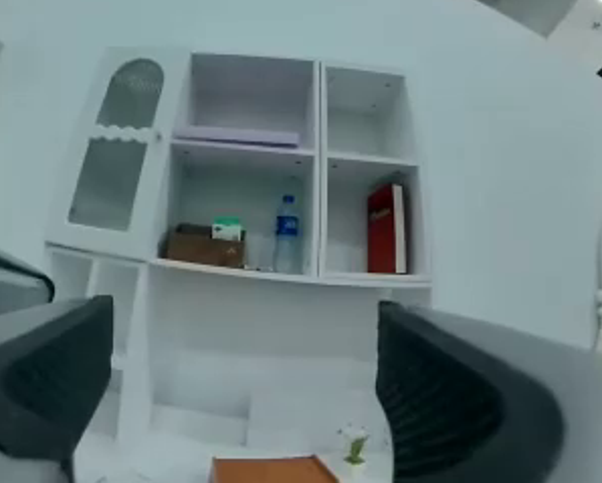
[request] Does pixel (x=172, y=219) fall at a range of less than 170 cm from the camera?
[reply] yes
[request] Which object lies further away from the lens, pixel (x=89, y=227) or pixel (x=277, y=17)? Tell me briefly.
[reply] Pixel (x=277, y=17), by depth.
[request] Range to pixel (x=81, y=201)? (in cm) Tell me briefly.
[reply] 66 cm.
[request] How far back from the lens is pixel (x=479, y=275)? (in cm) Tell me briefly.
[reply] The depth is 104 cm.
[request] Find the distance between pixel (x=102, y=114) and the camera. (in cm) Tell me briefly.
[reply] It's 70 cm away.
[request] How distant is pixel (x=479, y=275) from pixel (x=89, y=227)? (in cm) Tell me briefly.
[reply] ~119 cm
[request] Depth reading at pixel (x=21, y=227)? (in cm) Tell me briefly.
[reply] The depth is 91 cm.
